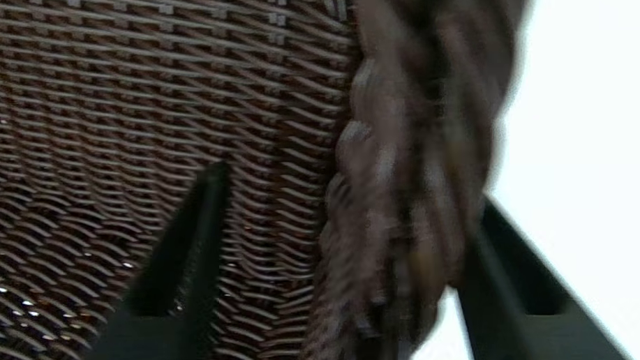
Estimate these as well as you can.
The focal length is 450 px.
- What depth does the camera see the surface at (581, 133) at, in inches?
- Around 9 in
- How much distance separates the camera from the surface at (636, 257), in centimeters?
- Around 24 cm
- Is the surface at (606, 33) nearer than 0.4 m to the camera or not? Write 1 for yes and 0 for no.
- 1
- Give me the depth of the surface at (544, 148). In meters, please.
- Around 0.23 m
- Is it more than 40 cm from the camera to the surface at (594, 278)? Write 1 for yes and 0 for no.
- 0
